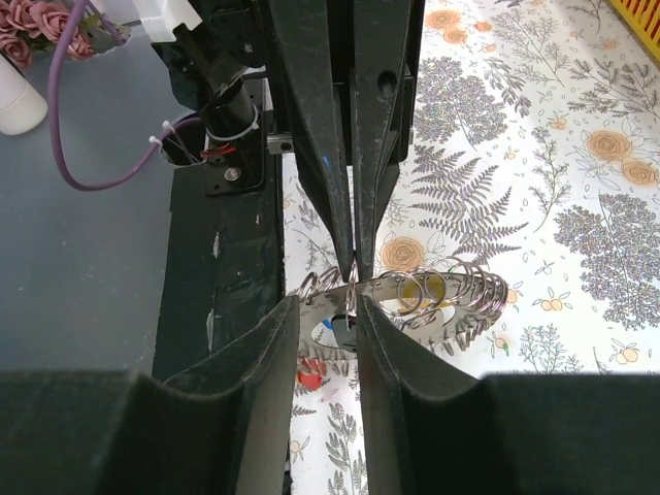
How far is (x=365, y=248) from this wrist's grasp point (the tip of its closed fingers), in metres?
0.031

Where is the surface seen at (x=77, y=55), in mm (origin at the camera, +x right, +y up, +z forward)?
(-397, 310, 630)

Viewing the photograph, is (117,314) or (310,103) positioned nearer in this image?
(310,103)

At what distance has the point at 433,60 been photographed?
19.82 inches

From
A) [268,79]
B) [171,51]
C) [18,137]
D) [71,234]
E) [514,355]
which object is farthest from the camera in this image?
[18,137]

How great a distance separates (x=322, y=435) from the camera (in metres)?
0.316

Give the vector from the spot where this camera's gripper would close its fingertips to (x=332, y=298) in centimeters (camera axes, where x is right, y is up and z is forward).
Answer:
(0.2, -0.2, 3.6)

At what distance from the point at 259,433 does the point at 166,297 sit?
365mm

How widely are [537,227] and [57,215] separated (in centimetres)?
53.6

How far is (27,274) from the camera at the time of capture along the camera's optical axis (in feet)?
1.472

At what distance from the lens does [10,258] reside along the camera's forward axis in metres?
0.465

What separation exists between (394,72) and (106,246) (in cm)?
40.4

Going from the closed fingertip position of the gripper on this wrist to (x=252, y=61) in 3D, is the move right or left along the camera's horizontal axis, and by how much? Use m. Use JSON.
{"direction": "left", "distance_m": 0.056}

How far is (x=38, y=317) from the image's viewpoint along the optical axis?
41.8cm

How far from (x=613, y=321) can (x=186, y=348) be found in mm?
364

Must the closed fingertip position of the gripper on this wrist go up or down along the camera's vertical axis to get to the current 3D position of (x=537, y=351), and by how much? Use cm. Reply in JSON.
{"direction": "down", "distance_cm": 5.9}

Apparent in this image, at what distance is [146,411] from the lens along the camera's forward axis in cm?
3.6

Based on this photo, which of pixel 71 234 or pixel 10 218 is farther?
pixel 10 218

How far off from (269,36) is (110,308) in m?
0.343

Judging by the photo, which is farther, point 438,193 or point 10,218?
point 10,218

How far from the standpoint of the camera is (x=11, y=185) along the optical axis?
52.7 cm

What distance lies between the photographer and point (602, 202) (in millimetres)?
371

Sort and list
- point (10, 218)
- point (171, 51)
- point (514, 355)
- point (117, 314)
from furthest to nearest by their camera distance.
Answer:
point (10, 218) > point (117, 314) > point (171, 51) > point (514, 355)

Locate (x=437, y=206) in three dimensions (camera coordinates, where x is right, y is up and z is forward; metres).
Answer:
(0.106, 0.045, 0.399)

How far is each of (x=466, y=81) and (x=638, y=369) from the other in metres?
0.345

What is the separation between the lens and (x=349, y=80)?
0.552 ft

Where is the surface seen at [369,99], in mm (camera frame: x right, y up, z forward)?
(16, 61, 161)
